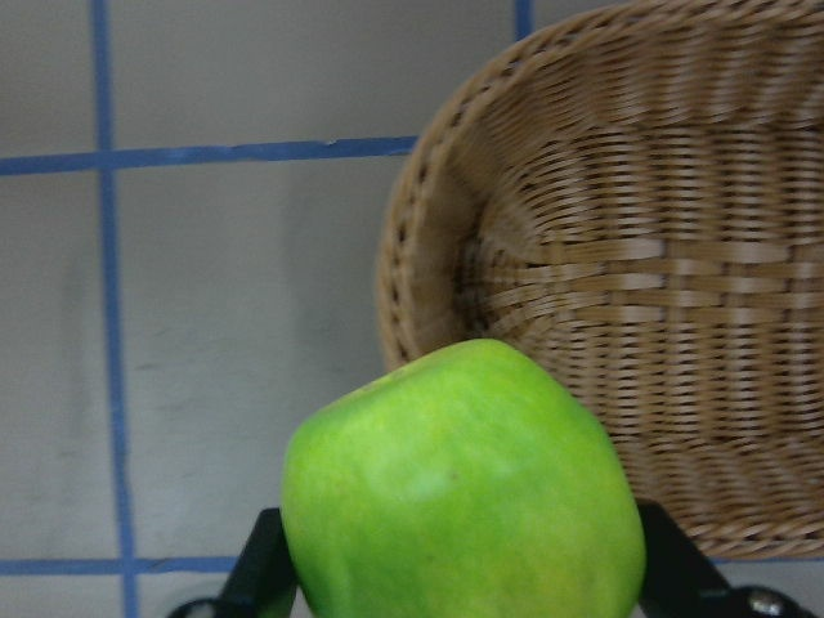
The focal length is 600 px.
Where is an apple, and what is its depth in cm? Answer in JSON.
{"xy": [456, 489], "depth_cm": 13.1}
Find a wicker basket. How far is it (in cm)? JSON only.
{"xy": [608, 209], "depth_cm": 32.2}
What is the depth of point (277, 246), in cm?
33.8
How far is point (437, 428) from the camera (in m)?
0.140
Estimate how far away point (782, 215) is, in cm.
32.0
